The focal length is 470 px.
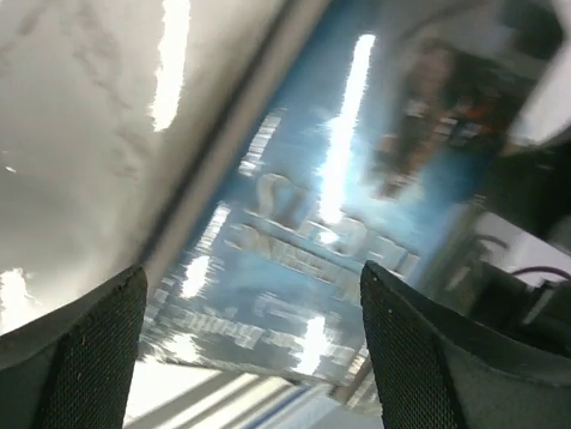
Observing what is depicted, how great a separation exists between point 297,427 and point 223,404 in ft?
0.434

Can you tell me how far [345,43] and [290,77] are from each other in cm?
2.5

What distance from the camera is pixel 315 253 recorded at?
0.649 ft

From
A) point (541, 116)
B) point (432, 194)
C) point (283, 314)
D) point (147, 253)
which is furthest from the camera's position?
point (541, 116)

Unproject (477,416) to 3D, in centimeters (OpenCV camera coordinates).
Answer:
(2.9, 3.1, 7.3)

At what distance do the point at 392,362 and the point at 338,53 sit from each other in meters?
0.100

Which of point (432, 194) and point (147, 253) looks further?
point (432, 194)

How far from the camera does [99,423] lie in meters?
0.105

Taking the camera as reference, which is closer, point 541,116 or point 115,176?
point 115,176

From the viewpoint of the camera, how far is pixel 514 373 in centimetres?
6.9

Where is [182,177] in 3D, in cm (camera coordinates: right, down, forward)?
(-3.7, -1.3, 16.7)

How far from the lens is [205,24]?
14.4 centimetres

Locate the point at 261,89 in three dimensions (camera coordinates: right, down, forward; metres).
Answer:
(-0.008, -0.042, 0.159)

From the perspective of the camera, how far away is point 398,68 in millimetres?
180

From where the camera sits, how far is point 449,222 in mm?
252

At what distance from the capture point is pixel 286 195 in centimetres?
17.2

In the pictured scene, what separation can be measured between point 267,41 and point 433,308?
4.26 inches

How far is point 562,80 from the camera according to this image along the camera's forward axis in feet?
1.537

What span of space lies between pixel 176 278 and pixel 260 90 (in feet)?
0.229

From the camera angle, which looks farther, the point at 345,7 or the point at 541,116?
the point at 541,116

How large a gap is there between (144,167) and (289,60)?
0.059 meters

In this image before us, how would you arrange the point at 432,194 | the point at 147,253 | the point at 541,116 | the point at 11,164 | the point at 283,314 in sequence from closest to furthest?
the point at 11,164 < the point at 147,253 < the point at 283,314 < the point at 432,194 < the point at 541,116

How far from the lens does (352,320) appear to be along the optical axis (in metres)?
0.240
